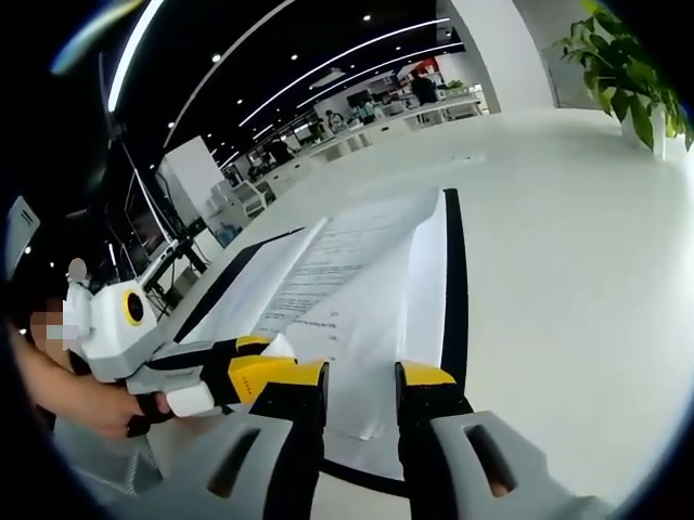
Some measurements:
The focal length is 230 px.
Operator: For this image, is pixel (288, 307) less than 300 mm away from the camera?
1. Yes 2. No
Robot: 1.
Operator: For this image, is pixel (373, 207) less than 800 mm away from the camera?
1. No 2. Yes
Robot: 2.
Operator: For this image, is pixel (423, 142) less than 1000 mm away from the camera?
1. No 2. Yes
Robot: 2.
Operator: For this image, is pixel (310, 300) less than 120 mm away from the camera?
1. Yes 2. No
Robot: 2.
Operator: For this image, is pixel (482, 389) less than 40 mm away from the camera?
1. No 2. Yes
Robot: 1.
Operator: For this image, is pixel (320, 364) less than 190 mm away from the camera?
1. Yes 2. No
Robot: 1.
Operator: Is pixel (206, 332) out past 600 mm from the camera?
1. No 2. Yes
Robot: 1.
Operator: How much distance lies between pixel (206, 332) and pixel (482, 389), point to point?
1. 237 mm 2. 165 mm 3. 340 mm
Robot: 3.
